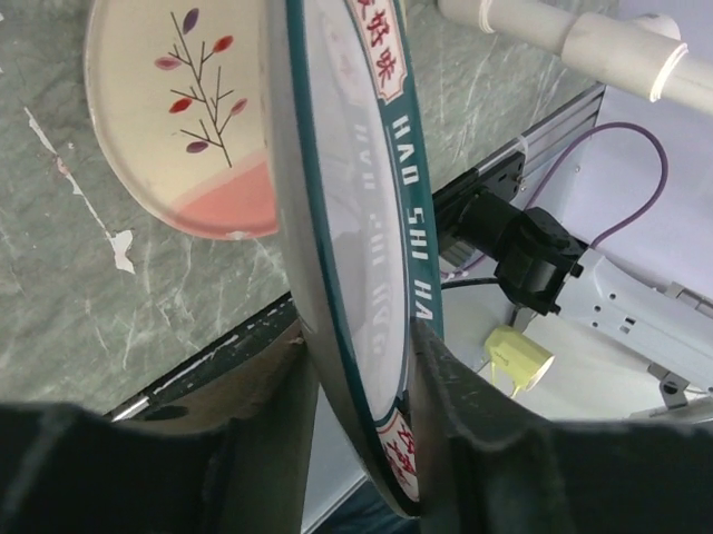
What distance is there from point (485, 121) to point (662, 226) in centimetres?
38.7

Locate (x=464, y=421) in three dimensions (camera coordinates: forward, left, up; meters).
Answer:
(0.071, -0.016, -0.023)

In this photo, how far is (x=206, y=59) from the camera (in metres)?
0.26

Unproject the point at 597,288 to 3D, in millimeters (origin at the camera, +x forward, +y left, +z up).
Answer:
(437, -227, -20)

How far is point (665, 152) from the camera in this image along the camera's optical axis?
0.62 meters

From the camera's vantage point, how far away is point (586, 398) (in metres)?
0.92

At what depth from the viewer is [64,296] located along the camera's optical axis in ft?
0.95

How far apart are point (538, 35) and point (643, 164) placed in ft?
1.51

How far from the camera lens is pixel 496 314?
0.86 m

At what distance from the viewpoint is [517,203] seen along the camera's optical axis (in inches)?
25.31

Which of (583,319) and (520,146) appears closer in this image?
(583,319)

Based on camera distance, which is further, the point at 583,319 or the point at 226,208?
the point at 583,319

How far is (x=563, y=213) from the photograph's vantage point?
31.45 inches

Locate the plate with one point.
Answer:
(355, 200)

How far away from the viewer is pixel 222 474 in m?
0.05

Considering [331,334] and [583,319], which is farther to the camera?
[583,319]

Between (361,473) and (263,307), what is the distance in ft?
1.77

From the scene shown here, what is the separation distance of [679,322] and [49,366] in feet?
1.61
